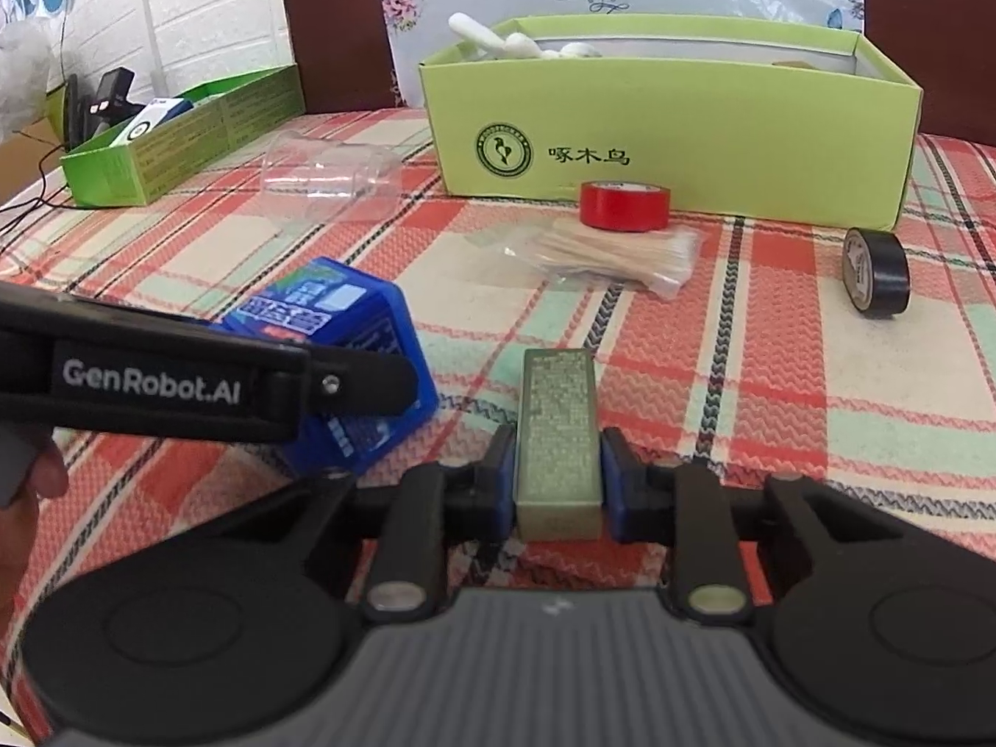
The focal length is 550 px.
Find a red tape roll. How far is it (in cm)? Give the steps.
Location: (613, 206)
Edge pixels: (580, 204), (669, 209)
Size in the image = √((669 - 580)² + (209 - 204)²) = 89 px
True size ≈ 4.4 cm
Depth = focal length × true size / size in the image = 550 × 4.4 / 89 = 27.2 cm
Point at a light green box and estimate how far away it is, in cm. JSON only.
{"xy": [683, 97], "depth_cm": 25.6}
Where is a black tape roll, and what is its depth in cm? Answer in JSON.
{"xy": [875, 273], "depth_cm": 19.9}
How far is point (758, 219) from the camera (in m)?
0.286
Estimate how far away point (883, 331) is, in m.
0.202
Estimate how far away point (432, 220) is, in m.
0.318
